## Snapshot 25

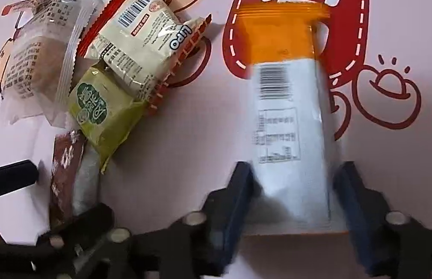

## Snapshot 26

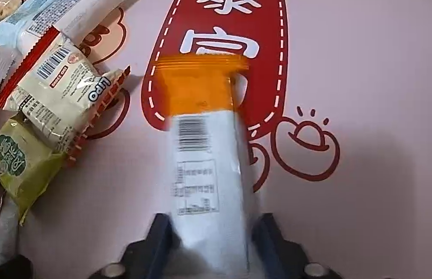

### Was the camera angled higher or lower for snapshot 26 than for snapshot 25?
higher

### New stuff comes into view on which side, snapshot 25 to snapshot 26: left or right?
right

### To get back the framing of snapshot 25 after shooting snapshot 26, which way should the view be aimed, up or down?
down

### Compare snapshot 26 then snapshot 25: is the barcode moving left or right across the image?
right

